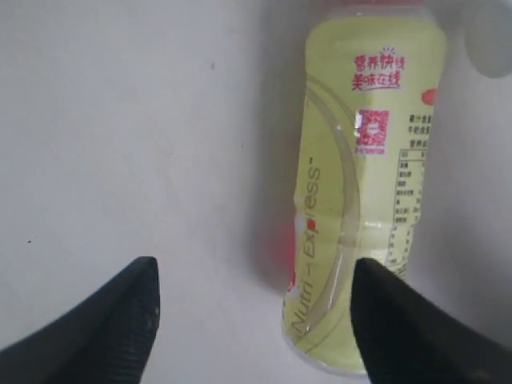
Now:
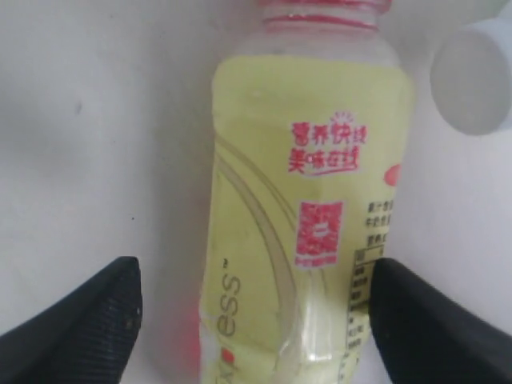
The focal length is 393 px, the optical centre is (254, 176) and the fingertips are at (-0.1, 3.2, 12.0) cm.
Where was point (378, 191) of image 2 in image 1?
[416, 107]
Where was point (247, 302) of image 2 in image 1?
[324, 183]
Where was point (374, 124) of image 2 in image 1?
[411, 56]
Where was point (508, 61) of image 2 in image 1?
out of view
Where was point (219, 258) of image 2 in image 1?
[306, 158]
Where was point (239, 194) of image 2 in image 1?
[318, 111]
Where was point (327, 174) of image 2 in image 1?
[377, 89]
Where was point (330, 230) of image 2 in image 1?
[379, 129]
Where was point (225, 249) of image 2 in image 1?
[310, 150]
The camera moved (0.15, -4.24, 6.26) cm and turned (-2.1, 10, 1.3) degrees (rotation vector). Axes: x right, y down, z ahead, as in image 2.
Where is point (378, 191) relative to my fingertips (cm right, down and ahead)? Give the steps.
Same point in image 1: (416, 107)
Lens distortion: small
Without the rotation = (416, 107) rotated by (2.1, -10, -1.3) degrees = (340, 93)
Parallax in y = 93 − 191 = -98 px
Pixels from centre = 93 − 176 = -83 px
Depth = (focal length × move down − pixels from centre × move ahead) / parallax = (393 × (-4.24) − (-83) × 6.26) / (-98) = (-1666.32 − (-519.58)) / (-98) = -1146.74 / (-98) = 11.7 cm
Right of the camera = (x − centre x) × depth / focal length = (378 − 254) × 11.7 / 393 = 3.7 cm
Down from the camera = (y − centre y) × depth / focal length = (191 − 176) × 11.7 / 393 = 0.4 cm
Offset = (right, down, depth) − fingertips = (3.7, 0.4, 11.7) − (-0.1, 3.2, 12.0) = (3.8, -2.8, -0.3) cm
Would closing now pinch that exact spot? no
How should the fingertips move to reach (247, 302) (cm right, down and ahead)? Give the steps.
Same point in image 1: (324, 183)
Lens distortion: small
Without the rotation = (324, 183) rotated by (2.1, -10, -1.3) degrees = (255, 168)
Parallax in y = 168 − 302 = -134 px
Pixels from centre = 168 − 176 = -8 px
Depth = (focal length × move down − pixels from centre × move ahead) / parallax = (393 × (-4.24) − (-8) × 6.26) / (-134) = (-1666.32 − (-50.08)) / (-134) = -1616.24 / (-134) = 12.1 cm
Right of the camera = (x − centre x) × depth / focal length = (247 − 254) × 12.1 / 393 = -0.2 cm
Down from the camera = (y − centre y) × depth / focal length = (302 − 176) × 12.1 / 393 = 3.9 cm
Offset = (right, down, depth) − fingertips = (-0.2, 3.9, 12.1) − (-0.1, 3.2, 12.0) = (-0.1, 0.7, 0.1) cm
Would closing now pinch that exact spot? yes
